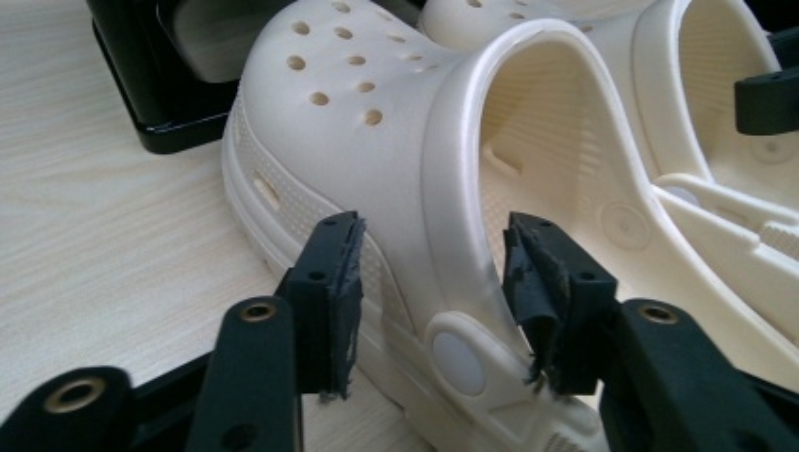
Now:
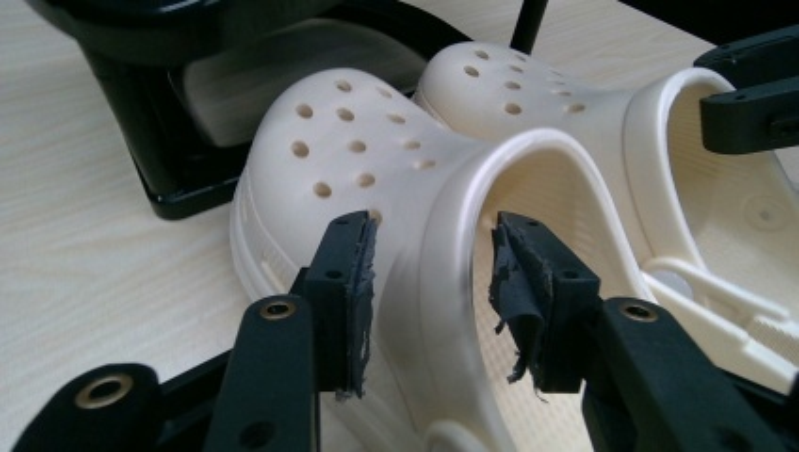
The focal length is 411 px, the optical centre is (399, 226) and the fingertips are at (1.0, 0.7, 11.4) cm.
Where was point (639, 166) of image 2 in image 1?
[649, 78]
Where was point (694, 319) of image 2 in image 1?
[705, 225]
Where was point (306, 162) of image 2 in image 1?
[302, 74]
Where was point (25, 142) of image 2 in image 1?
[5, 76]
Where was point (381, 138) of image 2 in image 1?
[381, 53]
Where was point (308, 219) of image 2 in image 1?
[304, 125]
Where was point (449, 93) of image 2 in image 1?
[448, 20]
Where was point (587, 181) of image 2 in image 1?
[595, 81]
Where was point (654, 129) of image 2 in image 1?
[666, 35]
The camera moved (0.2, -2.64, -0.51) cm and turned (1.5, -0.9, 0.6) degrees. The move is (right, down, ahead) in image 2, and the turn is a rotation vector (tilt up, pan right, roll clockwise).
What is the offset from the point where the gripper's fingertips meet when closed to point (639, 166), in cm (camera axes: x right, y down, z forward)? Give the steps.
In image 1: (649, 78)
Lens distortion: small
Without the rotation = (649, 78) rotated by (-1.5, 0.9, -0.6) degrees = (654, 86)
Disparity in y = 86 - 166 = -80 px
Pixels from centre = 86 - 226 = -140 px
Depth = (focal length × move down - pixels from centre × move ahead) / disparity = (411 × (-2.64) - (-140) × (-0.51)) / (-80) = (-1085.04 - 71.4) / (-80) = -1156.44 / (-80) = 14.5 cm
Right of the camera = (x - centre x) × depth / focal length = (639 - 399) × 14.5 / 411 = 8.5 cm
Down from the camera = (y - centre y) × depth / focal length = (166 - 226) × 14.5 / 411 = -2.1 cm
From the fingertips = (right, down, depth) - fingertips = (8.5, -2.1, 14.5) - (1.0, 0.7, 11.4) = (7.5, -2.8, 3.1) cm
Between the fingers? no
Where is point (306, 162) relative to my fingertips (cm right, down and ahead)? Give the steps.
In image 1: (302, 74)
Lens distortion: small
Without the rotation = (302, 74) rotated by (-1.5, 0.9, -0.6) degrees = (308, 88)
Disparity in y = 88 - 162 = -74 px
Pixels from centre = 88 - 226 = -138 px
Depth = (focal length × move down - pixels from centre × move ahead) / disparity = (411 × (-2.64) - (-138) × (-0.51)) / (-74) = (-1085.04 - 70.38) / (-74) = -1155.42 / (-74) = 15.6 cm
Right of the camera = (x - centre x) × depth / focal length = (306 - 399) × 15.6 / 411 = -3.5 cm
Down from the camera = (y - centre y) × depth / focal length = (162 - 226) × 15.6 / 411 = -2.4 cm
From the fingertips = (right, down, depth) - fingertips = (-3.5, -2.4, 15.6) - (1.0, 0.7, 11.4) = (-4.5, -3.1, 4.2) cm
Between the fingers? no
